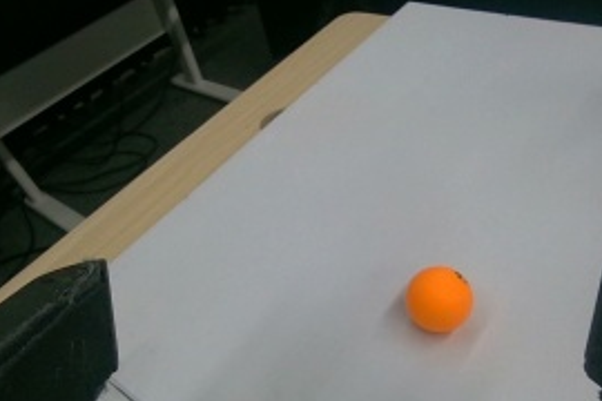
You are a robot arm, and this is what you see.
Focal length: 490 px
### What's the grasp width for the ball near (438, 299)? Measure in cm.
4.1 cm

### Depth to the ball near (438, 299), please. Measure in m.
0.285 m

